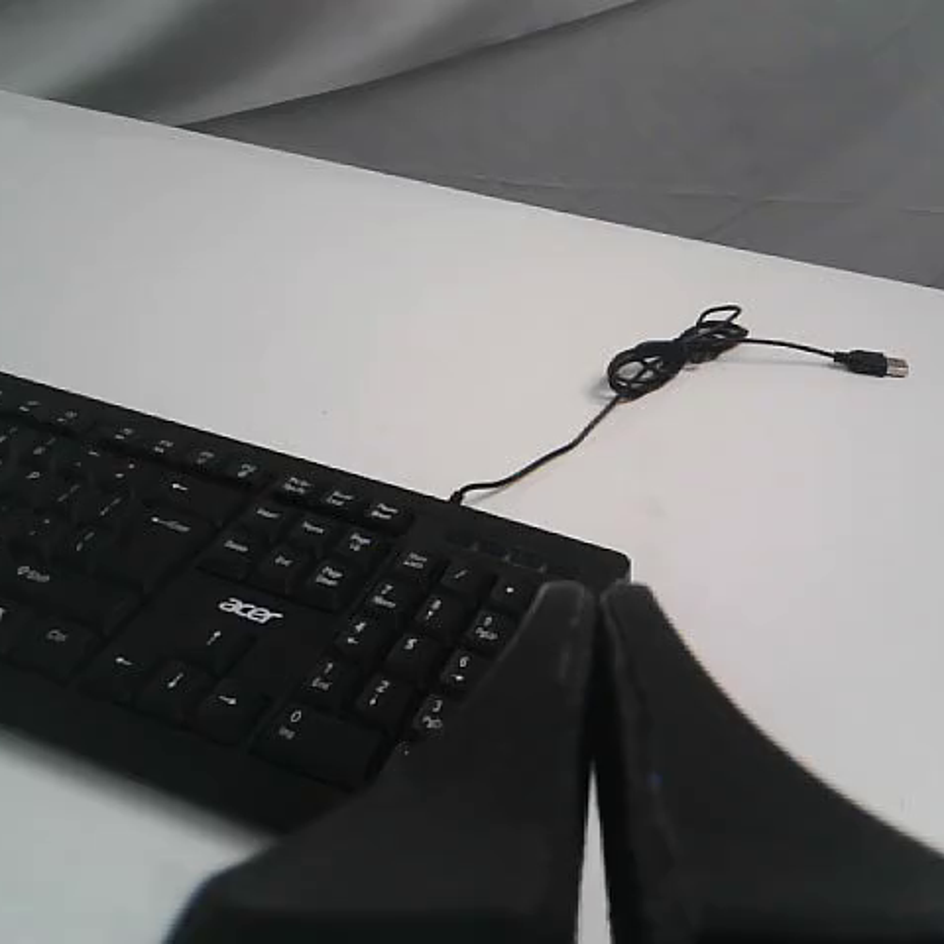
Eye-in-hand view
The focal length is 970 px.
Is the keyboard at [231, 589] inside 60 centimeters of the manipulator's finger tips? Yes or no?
Yes.
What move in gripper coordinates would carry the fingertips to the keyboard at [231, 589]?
Left: 12.0 centimeters / down: 9.4 centimeters / forward: 19.6 centimeters.
